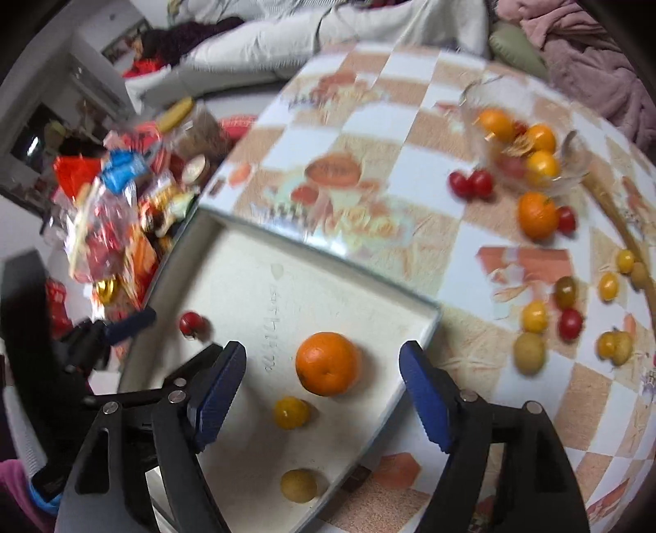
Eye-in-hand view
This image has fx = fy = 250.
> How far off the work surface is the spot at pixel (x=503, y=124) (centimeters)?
3.1 cm
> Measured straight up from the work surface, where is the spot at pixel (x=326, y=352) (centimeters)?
3.6 cm
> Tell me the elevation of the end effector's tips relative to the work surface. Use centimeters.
4.0 cm
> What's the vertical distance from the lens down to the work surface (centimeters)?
16.9 cm
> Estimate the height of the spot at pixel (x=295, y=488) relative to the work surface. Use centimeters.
2.6 cm
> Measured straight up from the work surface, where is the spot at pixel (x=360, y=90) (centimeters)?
0.0 cm
